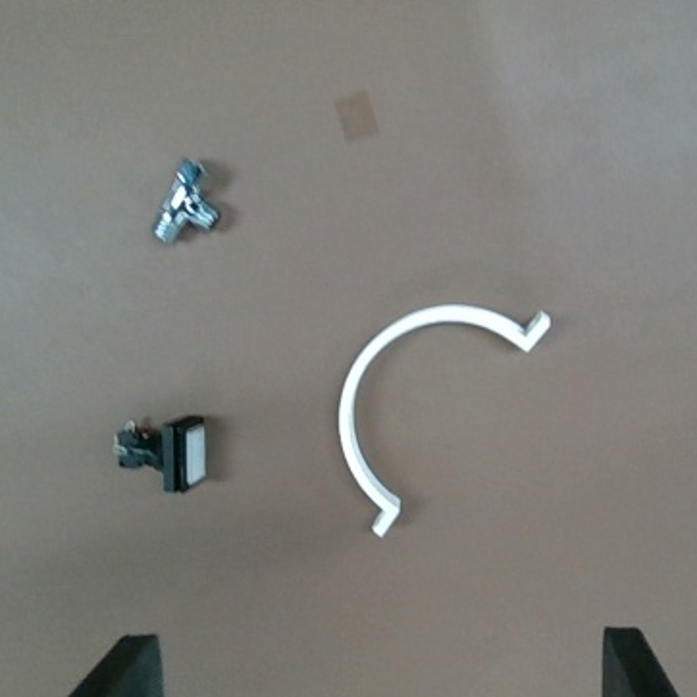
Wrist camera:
Suppose I flip the picture like a mirror. Where does the white curved strip at (349,399) land relative to the metal fitting at (185,206): right or left?
Left.

Imagine looking back at the camera from the far side of the scene. Would the metal fitting at (185,206) be on your left or right compared to the white curved strip at (349,399)?
Right.

Trimming the picture strip by strip from its bottom, does the metal fitting at (185,206) survive longer than the small black switch at (174,455)?
Yes.

